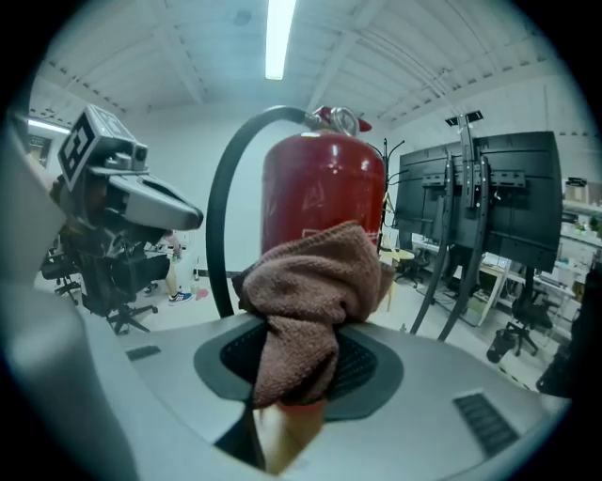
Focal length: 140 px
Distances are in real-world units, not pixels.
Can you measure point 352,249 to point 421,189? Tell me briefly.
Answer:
Close to 1229 millimetres.
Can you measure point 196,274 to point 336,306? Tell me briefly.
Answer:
Close to 2456 millimetres.
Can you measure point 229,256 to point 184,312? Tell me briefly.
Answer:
Close to 989 millimetres.
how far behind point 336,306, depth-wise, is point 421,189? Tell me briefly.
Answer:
Around 774 millimetres deeper.
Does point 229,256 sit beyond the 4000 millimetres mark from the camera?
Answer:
No
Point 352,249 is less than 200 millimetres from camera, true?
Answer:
Yes
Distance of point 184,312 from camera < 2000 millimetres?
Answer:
Yes
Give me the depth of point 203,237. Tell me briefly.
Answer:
About 1832 millimetres from the camera.
